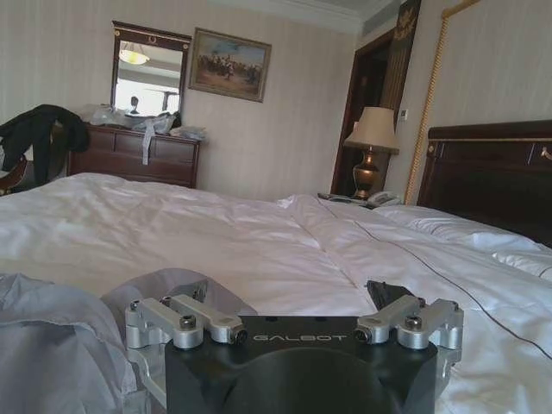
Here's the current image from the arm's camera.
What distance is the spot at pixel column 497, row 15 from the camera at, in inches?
74.6
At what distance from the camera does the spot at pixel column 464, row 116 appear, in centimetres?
205.1
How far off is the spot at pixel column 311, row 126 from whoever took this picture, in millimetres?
3916
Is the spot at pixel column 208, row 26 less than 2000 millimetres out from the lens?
No.
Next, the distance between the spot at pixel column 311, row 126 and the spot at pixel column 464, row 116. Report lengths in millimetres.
2037
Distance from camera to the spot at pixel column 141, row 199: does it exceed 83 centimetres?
Yes.
